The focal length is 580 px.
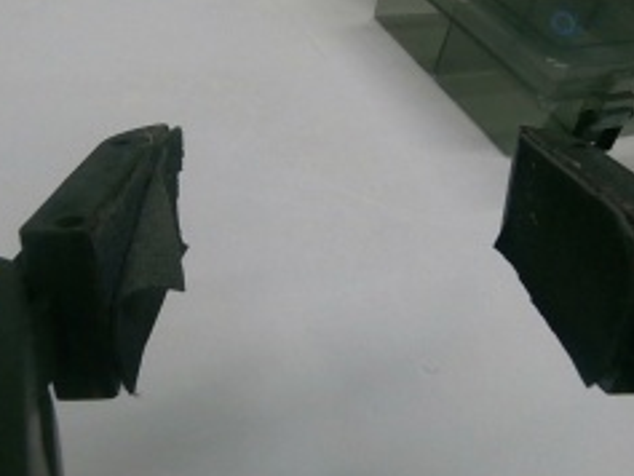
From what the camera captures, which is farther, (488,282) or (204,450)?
(488,282)

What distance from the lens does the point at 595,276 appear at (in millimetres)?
86

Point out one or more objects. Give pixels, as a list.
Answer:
- compartment box (589, 25)

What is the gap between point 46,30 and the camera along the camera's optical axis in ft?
0.825

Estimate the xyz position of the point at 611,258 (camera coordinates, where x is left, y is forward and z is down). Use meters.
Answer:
(-0.041, 0.082, 0.003)

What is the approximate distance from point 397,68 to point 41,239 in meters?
0.244

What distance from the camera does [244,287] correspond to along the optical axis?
0.593 ft

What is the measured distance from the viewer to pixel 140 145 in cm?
9.7

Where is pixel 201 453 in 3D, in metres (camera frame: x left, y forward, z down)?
(0.028, 0.145, 0.053)

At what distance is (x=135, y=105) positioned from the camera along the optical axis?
229 mm

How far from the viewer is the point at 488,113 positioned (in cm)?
25.7

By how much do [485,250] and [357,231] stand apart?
0.158ft

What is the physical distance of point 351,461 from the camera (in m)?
0.152

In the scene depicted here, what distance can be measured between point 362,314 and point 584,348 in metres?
0.098

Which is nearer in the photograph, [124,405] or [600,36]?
[124,405]

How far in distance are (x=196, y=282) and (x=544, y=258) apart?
11.0 centimetres

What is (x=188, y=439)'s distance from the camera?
0.147m

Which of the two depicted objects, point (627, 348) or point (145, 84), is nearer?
point (627, 348)
